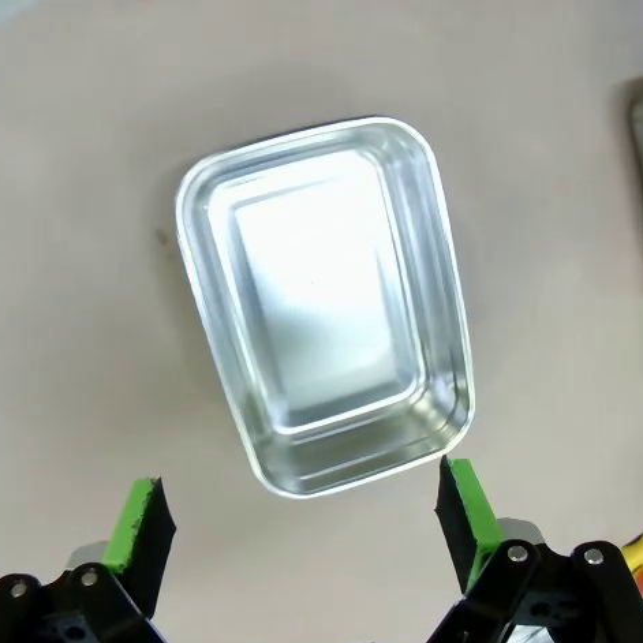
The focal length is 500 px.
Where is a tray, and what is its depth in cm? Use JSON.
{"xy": [314, 231], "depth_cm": 28.2}
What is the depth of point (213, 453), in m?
0.31
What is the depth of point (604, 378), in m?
0.34
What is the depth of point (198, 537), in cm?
32.5
